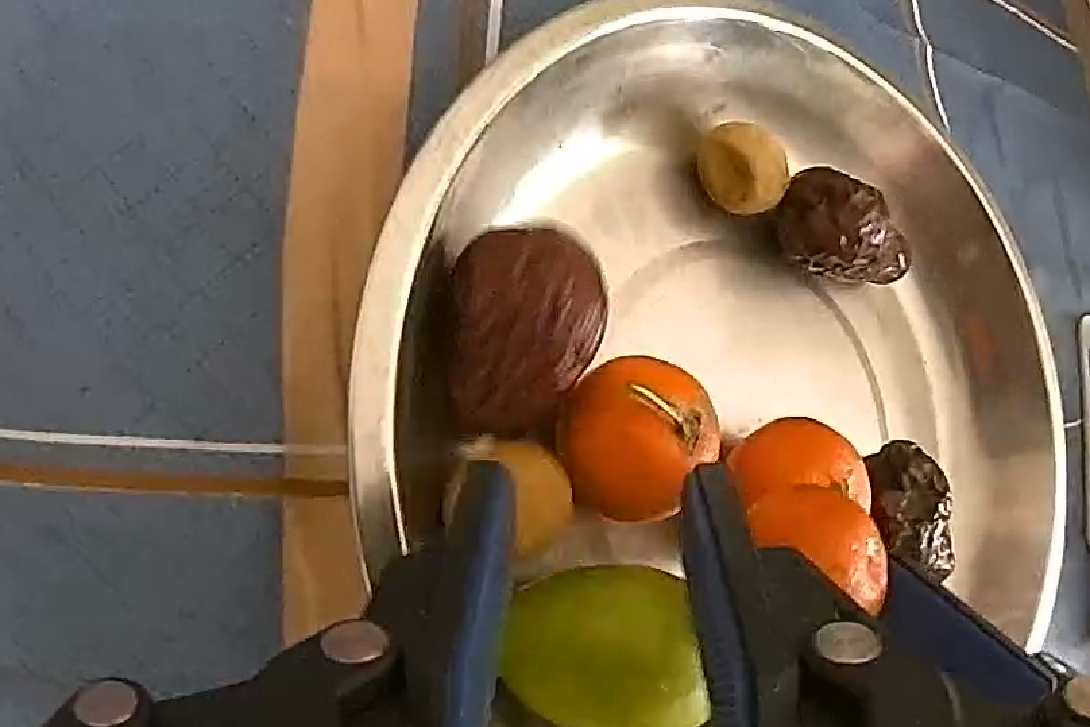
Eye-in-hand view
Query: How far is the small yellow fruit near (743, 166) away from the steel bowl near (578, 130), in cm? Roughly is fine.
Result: 5 centimetres.
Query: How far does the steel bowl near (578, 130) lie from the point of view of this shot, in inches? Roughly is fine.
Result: 8 inches.
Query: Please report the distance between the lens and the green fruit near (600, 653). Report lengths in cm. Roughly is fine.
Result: 15 centimetres.
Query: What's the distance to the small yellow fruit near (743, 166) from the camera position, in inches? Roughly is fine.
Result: 9 inches.
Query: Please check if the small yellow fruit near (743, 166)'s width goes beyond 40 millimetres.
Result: No.
